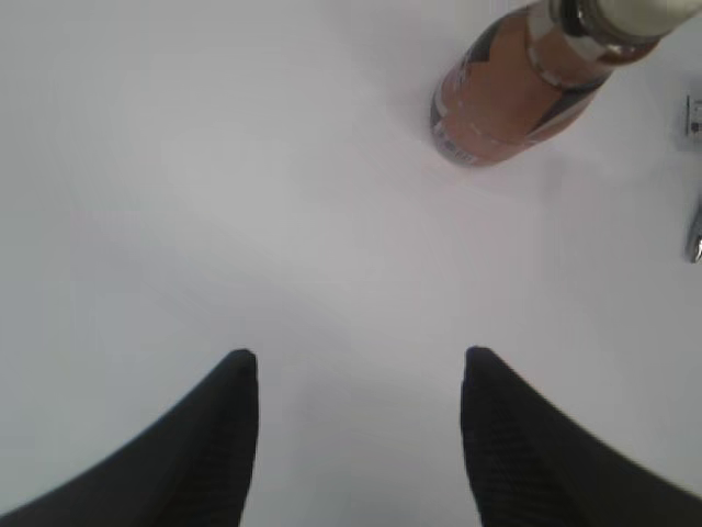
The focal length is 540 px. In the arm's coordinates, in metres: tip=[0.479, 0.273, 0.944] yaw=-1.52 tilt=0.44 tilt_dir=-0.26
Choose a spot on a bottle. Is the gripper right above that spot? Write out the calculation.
Bottle: pixel (534, 70)
Where the gripper would land: (311, 318)
Gap right in the picture: about 0.075 m
Gap up in the picture: about 0.101 m
Picture right, in the arm's axes = (cos(yaw), sin(yaw)) = (cos(-1.52), sin(-1.52)) = (0.051, -0.999)
Picture up, in the arm's axes = (-sin(yaw), cos(yaw)) = (0.999, 0.051)
Move = gap right * picture right + gap up * picture up = 0.075 * (0.051, -0.999) + 0.101 * (0.999, 0.051) = (0.105, -0.070) m
Goal = tip + move = (0.479, 0.273) + (0.105, -0.070) = (0.584, 0.203) m
Distance to move = sqrt(0.105^2 + (-0.070)^2) = 0.126 m
Lined up (within 0.02 m)? 0.126 >= 0.02, so no
